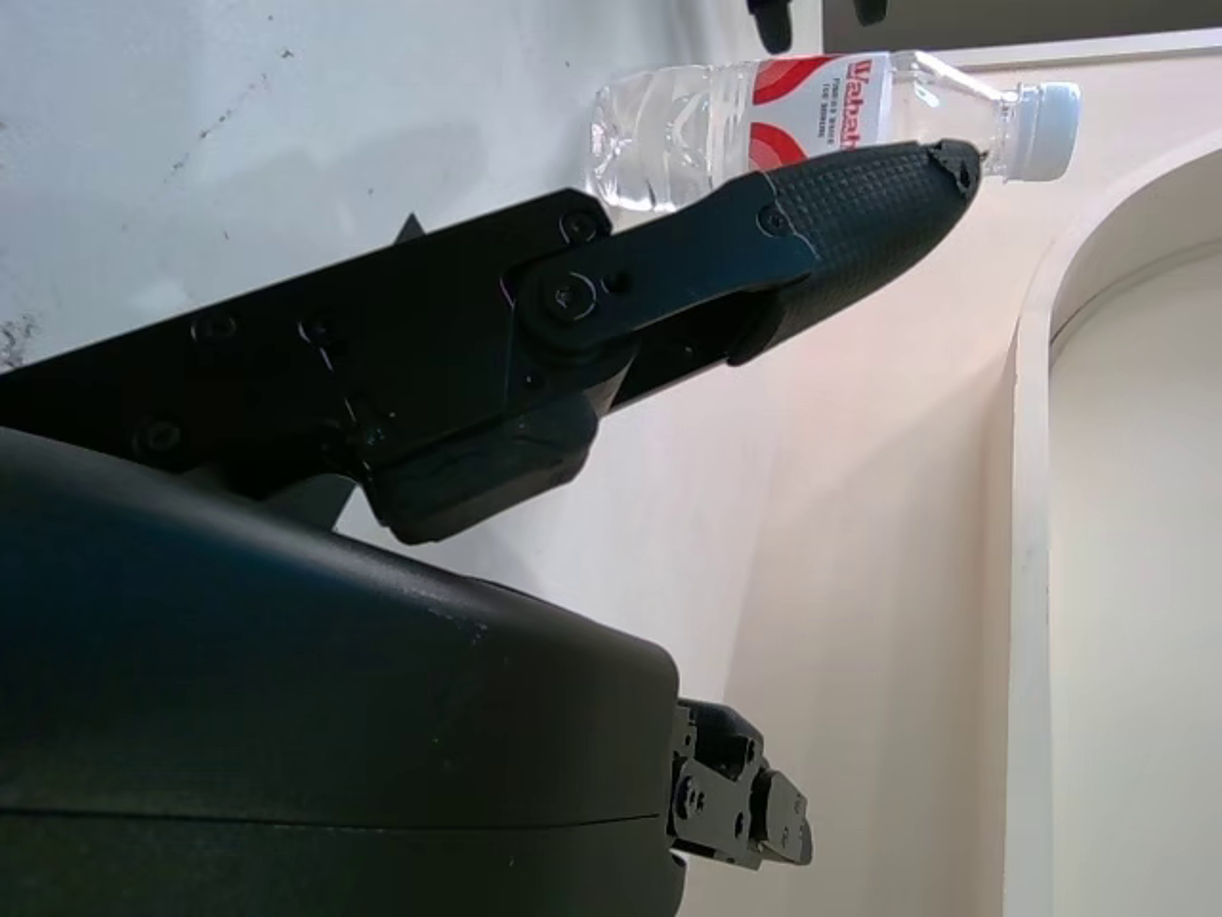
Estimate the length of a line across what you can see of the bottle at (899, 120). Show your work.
Actual span ≈ 17.3 cm
Opposite edges: (591, 145), (1079, 106)
Span in pixels = sqrt((1079 - 591)^2 + (145 - 106)^2) = 490 px
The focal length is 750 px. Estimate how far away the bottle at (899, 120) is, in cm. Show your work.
Depth = focal length * actual span / span in pixels = 750 * 17.3 / 490 = 26.5 cm
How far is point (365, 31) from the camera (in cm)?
18.2
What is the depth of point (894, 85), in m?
0.27
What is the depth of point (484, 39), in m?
0.23
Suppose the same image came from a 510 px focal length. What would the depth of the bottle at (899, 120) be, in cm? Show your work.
Depth = focal length * actual span / span in pixels = 510 * 17.3 / 490 = 18.0 cm
